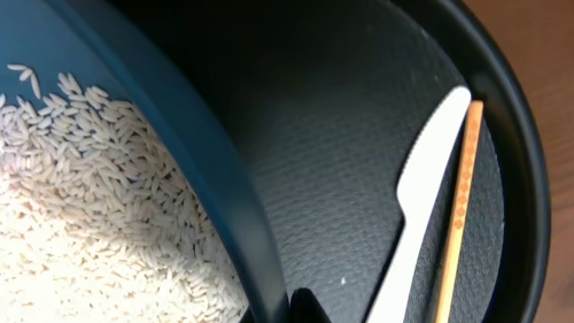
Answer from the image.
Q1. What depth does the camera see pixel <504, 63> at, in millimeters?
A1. 206 millimetres.

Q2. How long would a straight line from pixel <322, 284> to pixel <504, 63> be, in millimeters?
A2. 165 millimetres.

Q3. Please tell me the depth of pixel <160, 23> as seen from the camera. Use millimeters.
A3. 214 millimetres.

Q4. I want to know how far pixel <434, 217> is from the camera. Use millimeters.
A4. 225 millimetres.

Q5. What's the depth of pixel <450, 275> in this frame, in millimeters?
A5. 224 millimetres.

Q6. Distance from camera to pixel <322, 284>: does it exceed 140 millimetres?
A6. Yes.

